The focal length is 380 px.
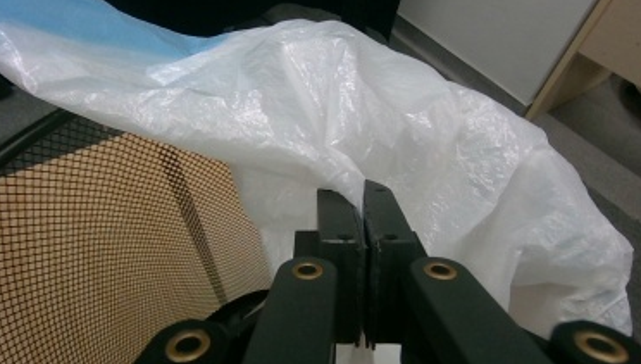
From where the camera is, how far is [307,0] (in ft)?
5.484

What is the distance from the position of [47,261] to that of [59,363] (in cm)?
11.4

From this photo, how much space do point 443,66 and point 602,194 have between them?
2.626ft

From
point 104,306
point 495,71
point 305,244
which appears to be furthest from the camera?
point 495,71

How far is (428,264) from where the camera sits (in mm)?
69

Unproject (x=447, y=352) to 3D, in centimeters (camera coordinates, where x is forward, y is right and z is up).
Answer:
(5.3, 1.8, -2.4)

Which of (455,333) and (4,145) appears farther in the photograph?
(4,145)

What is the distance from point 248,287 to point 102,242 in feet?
0.569

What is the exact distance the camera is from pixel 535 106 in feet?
4.698

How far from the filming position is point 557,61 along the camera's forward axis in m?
1.302

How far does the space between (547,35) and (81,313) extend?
1.501 m

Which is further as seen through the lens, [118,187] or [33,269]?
[118,187]

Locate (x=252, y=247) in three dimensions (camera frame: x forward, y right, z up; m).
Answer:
(0.428, -0.078, -0.075)

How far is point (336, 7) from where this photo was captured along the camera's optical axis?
176.3 centimetres

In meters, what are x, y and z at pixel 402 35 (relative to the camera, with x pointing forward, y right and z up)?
(1.816, 0.395, 0.708)

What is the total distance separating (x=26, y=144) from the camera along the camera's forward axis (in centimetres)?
14.6

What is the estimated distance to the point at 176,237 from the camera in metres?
0.425

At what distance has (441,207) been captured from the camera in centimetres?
15.2

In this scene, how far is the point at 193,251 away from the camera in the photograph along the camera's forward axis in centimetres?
41.7

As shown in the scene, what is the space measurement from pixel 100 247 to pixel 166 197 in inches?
3.53

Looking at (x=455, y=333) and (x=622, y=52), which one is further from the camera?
(x=622, y=52)

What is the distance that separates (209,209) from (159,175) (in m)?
0.087

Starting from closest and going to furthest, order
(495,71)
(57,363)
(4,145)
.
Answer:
(4,145)
(57,363)
(495,71)
